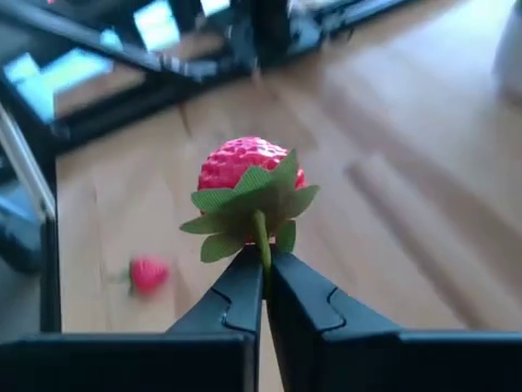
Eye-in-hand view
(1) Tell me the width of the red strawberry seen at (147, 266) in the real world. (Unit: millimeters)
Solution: 35 mm
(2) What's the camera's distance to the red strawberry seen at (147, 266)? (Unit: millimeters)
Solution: 322 mm
